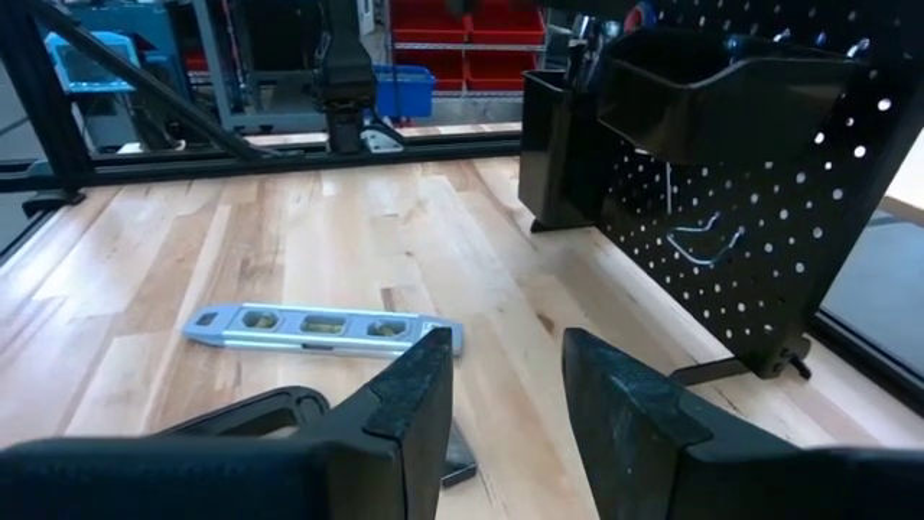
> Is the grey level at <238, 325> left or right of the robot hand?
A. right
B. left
B.
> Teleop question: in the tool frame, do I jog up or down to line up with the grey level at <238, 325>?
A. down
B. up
A.
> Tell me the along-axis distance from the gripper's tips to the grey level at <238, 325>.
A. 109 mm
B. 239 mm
B.
